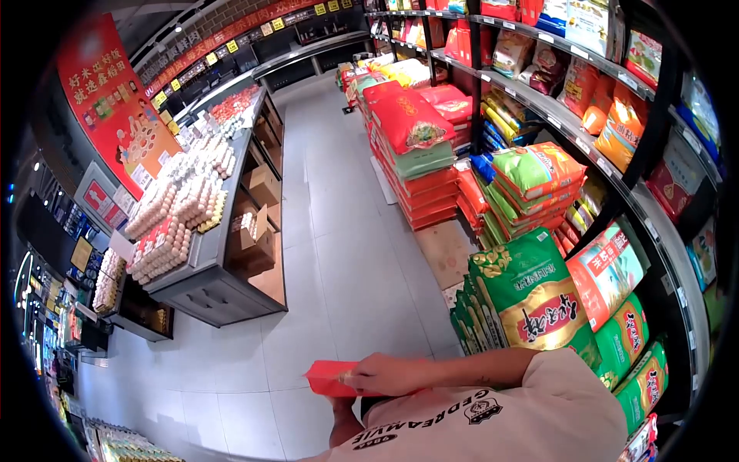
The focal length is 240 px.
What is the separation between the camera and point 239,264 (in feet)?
5.312

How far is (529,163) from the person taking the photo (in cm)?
85.5

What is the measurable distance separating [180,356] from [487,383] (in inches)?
95.27

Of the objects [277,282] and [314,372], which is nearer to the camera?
[314,372]

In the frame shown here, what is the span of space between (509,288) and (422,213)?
0.999m

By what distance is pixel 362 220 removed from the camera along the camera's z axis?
75.45 inches

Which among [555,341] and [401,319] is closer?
[555,341]

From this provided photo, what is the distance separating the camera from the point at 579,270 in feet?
2.371

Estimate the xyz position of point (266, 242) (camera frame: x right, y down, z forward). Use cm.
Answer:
(-83.1, 5.8, 173.2)

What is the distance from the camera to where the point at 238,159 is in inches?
59.33

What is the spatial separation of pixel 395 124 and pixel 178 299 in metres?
1.783

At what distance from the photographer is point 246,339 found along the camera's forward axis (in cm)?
156.3

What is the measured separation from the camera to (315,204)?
2.148 meters

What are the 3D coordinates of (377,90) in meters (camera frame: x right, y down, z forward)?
(0.041, -1.154, 1.638)

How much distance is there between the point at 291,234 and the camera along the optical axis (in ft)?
6.628

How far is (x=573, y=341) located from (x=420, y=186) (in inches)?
48.58

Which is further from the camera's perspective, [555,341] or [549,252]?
[549,252]

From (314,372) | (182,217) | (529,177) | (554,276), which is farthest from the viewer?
(182,217)

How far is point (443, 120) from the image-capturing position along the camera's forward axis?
117.4 cm

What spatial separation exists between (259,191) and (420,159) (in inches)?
60.53

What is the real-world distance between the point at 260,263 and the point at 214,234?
24.23 inches

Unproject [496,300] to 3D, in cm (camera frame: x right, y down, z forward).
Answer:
(43.2, 22.6, 71.8)

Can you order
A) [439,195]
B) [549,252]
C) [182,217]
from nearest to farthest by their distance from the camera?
1. [549,252]
2. [182,217]
3. [439,195]
